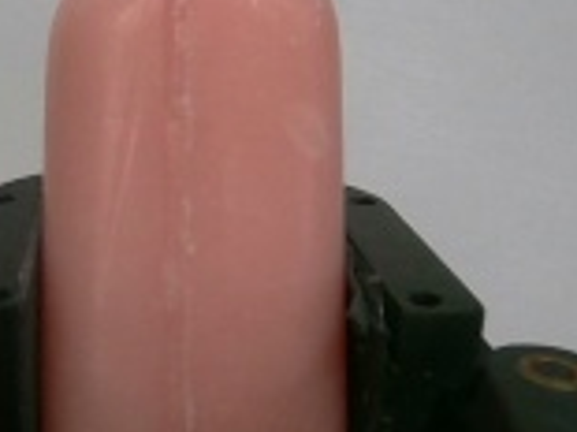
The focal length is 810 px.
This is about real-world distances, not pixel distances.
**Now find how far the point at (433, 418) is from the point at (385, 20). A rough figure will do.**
The estimated distance from the point at (433, 418) to the point at (385, 20) is 0.18 m.

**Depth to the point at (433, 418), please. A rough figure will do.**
Looking through the camera, the point at (433, 418) is about 0.08 m away.

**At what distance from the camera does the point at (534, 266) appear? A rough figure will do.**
The point at (534, 266) has a depth from the camera of 0.23 m.

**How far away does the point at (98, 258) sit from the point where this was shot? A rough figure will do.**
The camera depth at the point at (98, 258) is 0.08 m.

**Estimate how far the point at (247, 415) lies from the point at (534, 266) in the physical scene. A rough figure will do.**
A string stretched from the point at (534, 266) to the point at (247, 415) would measure 0.17 m.

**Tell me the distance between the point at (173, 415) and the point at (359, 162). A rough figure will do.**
The point at (359, 162) lies at a distance from the point at (173, 415) of about 0.16 m.

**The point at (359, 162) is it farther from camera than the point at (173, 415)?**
yes

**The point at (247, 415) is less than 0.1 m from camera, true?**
yes

